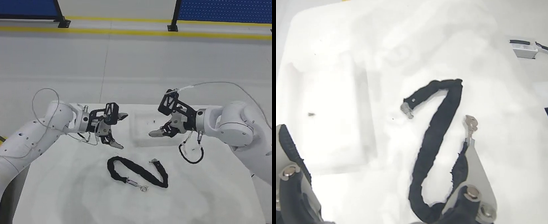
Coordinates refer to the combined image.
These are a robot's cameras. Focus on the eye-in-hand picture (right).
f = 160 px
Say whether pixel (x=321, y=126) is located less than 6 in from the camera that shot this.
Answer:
nope
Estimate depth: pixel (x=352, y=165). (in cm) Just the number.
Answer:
27.8
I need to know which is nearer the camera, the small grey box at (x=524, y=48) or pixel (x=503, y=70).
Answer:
pixel (x=503, y=70)
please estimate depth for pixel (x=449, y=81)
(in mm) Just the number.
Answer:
379
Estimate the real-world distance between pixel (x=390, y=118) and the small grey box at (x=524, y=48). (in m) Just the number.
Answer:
1.327
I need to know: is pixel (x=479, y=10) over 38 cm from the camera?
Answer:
yep
